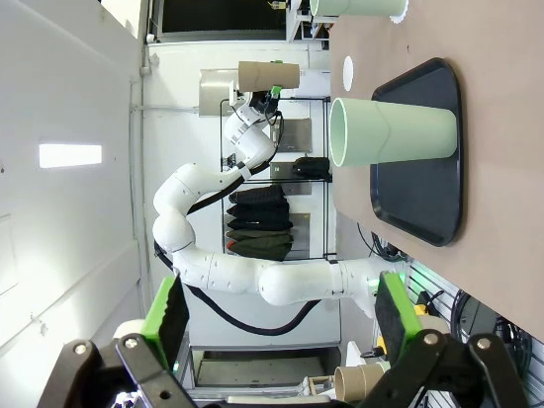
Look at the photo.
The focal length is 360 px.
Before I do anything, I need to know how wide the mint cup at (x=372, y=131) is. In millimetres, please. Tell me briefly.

Measured across, the mint cup at (x=372, y=131) comes to 72 millimeters.

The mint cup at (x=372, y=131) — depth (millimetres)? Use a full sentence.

The camera's distance to the mint cup at (x=372, y=131) comes out to 399 millimeters.

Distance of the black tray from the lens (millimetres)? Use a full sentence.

From the viewpoint of this photo, the black tray is 552 millimeters away.

